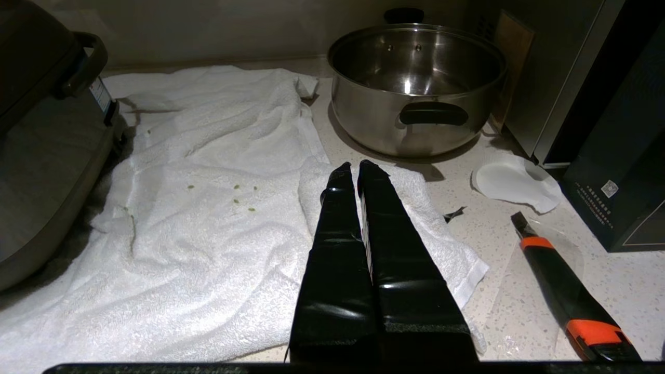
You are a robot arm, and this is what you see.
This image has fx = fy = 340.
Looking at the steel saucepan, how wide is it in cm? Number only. 22.0
